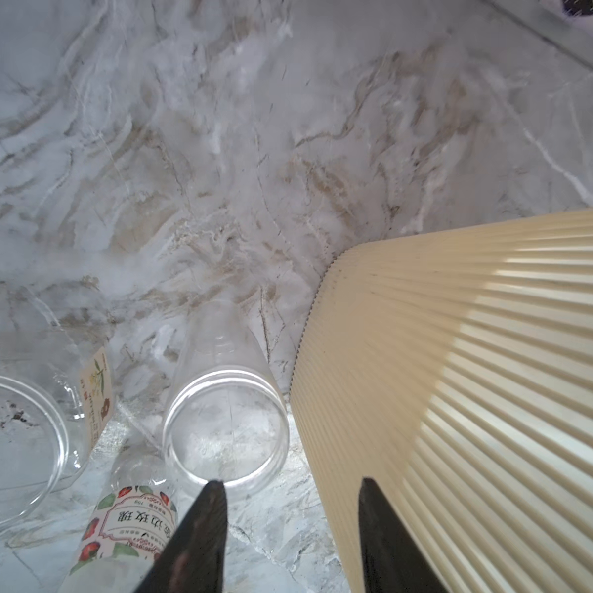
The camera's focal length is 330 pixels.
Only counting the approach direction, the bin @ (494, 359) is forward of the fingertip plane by 3 cm.
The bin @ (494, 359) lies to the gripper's right.
